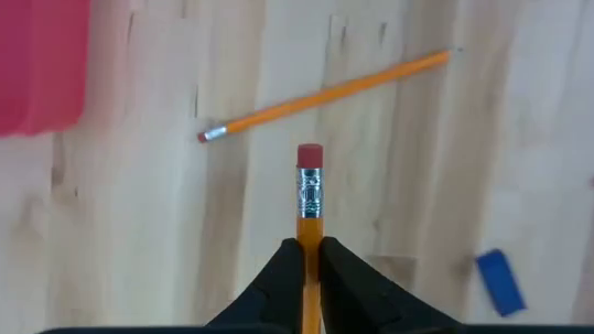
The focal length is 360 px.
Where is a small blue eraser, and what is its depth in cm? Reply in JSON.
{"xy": [494, 266], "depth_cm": 25.8}
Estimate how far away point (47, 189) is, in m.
0.239
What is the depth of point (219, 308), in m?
0.255
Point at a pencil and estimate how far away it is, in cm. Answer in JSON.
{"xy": [349, 88], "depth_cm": 24.1}
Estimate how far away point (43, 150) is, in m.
0.236
